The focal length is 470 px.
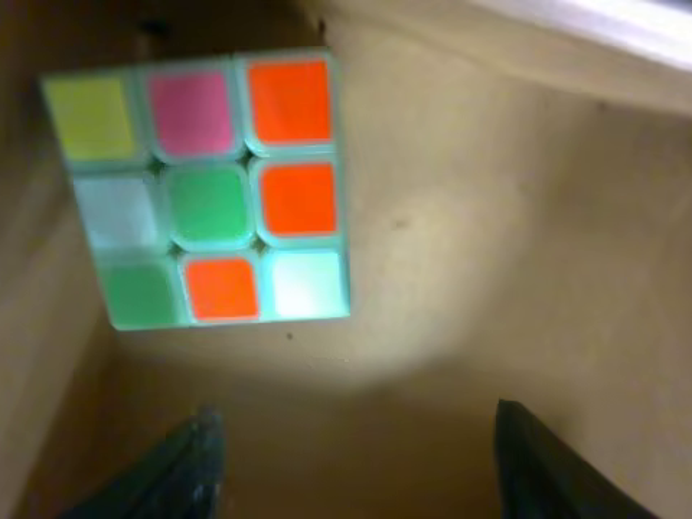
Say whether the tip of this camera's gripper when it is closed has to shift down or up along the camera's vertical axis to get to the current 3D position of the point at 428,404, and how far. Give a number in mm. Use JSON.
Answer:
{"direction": "down", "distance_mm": 23}

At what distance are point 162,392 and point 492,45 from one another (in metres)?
0.17

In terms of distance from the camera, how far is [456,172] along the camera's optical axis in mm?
151

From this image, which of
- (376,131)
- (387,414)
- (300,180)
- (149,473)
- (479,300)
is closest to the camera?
(149,473)

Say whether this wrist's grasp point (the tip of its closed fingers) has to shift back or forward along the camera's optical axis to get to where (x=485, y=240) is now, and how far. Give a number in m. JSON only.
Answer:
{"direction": "forward", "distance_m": 0.065}

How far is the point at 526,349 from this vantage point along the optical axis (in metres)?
0.18

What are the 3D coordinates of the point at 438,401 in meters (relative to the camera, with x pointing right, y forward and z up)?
(0.037, 0.186, -0.057)

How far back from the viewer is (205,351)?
178 millimetres

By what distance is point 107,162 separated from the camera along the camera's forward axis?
0.302ft

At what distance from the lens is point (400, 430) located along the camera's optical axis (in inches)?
7.58

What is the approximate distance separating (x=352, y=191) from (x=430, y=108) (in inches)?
1.39

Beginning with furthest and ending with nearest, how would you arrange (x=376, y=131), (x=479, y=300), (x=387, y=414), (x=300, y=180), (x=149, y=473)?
(x=387, y=414), (x=479, y=300), (x=376, y=131), (x=300, y=180), (x=149, y=473)

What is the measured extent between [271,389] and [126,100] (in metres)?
0.13

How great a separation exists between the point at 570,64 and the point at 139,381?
18.5 centimetres

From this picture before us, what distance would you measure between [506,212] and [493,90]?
4.0cm

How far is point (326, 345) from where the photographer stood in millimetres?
177

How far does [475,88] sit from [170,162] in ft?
0.31

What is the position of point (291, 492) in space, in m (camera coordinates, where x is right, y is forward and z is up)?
(-0.024, 0.205, -0.102)

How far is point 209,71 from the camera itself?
0.280ft

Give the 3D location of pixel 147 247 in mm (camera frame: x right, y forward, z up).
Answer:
(-42, 99, 3)

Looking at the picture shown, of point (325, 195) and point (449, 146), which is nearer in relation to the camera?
point (325, 195)

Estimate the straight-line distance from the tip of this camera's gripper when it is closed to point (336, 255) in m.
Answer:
0.04

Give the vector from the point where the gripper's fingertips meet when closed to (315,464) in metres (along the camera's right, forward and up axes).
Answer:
(-0.013, 0.105, -0.053)

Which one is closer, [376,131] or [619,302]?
[376,131]

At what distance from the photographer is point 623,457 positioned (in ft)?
0.65

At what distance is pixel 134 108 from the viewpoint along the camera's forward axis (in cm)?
8.8

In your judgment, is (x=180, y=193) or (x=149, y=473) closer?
(x=149, y=473)
